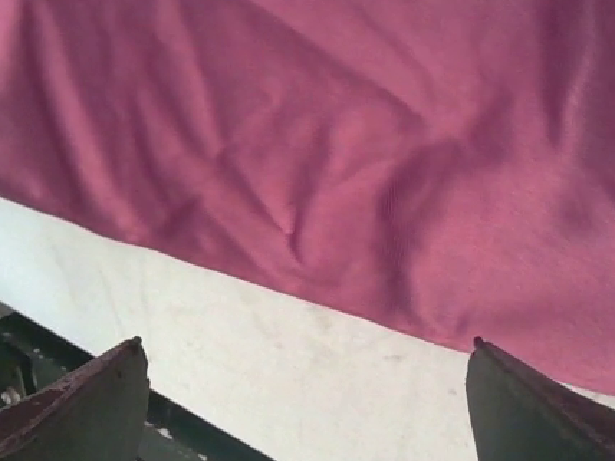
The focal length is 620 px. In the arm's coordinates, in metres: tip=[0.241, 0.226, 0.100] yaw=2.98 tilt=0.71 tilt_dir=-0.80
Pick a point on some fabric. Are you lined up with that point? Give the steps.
Fabric: pixel (461, 132)
Going straight down, the gripper lands at: (455, 227)
Gap right in the picture ≈ -0.002 m
Gap up in the picture ≈ 0.033 m
Picture right, in the arm's axes = (cos(yaw), sin(yaw)) = (cos(2.98), sin(2.98)) = (-0.987, 0.161)
Picture up, in the arm's axes = (-sin(yaw), cos(yaw)) = (-0.161, -0.987)
Move = gap right × picture right + gap up × picture up = -0.002 × (-0.987, 0.161) + 0.033 × (-0.161, -0.987) = (-0.003, -0.033) m
New position = tip + move = (0.241, 0.226) + (-0.003, -0.033) = (0.238, 0.193) m
Length of the move = √((-0.003)² + (-0.033)²) = 0.033 m
Lined up (within 0.02 m)? 0.033 ≥ 0.02, so no
